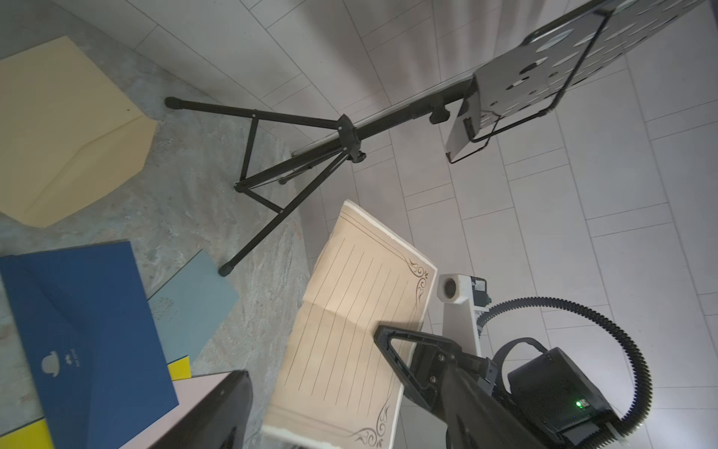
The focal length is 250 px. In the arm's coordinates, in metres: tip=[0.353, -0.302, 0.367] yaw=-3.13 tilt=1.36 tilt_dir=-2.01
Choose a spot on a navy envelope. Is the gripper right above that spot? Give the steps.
Navy envelope: at (76, 292)
Going straight down, the gripper lands at: (0, 403)
Gap right in the image ≈ 0.005 m
Gap up in the image ≈ 0.101 m
Image right, in the arm's axes = (cos(yaw), sin(yaw)) = (cos(-3.13), sin(-3.13)) = (-1.000, -0.012)
Image up, in the arm's axes = (-sin(yaw), cos(yaw)) = (0.012, -1.000)
Move = gap right · image right + gap up · image up = 0.005 · (-1.000, -0.012) + 0.101 · (0.012, -1.000) = (-0.004, -0.101) m
Target = tip + move = (0.353, -0.302) + (-0.004, -0.101) = (0.349, -0.403) m
Length of the move = √((-0.004)² + (-0.101)²) = 0.101 m
Lined up (within 0.02 m)? 0.101 ≥ 0.02, so no
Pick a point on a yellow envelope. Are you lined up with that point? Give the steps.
Yellow envelope: at (76, 133)
Going straight down, the gripper lands at: (0, 403)
Gap right in the image ≈ -0.080 m (measured parallel to the ground, though from here the point appears right of the landing spot)
Gap up in the image ≈ 0.265 m
Image right, in the arm's axes = (cos(yaw), sin(yaw)) = (cos(-3.13), sin(-3.13)) = (-1.000, -0.012)
Image up, in the arm's axes = (-sin(yaw), cos(yaw)) = (0.012, -1.000)
Move = gap right · image right + gap up · image up = -0.080 · (-1.000, -0.012) + 0.265 · (0.012, -1.000) = (0.083, -0.264) m
Target = tip + move = (0.353, -0.302) + (0.083, -0.264) = (0.436, -0.566) m
Length of the move = √(0.083² + (-0.264)²) = 0.277 m
Lined up (within 0.02 m)? 0.277 ≥ 0.02, so no
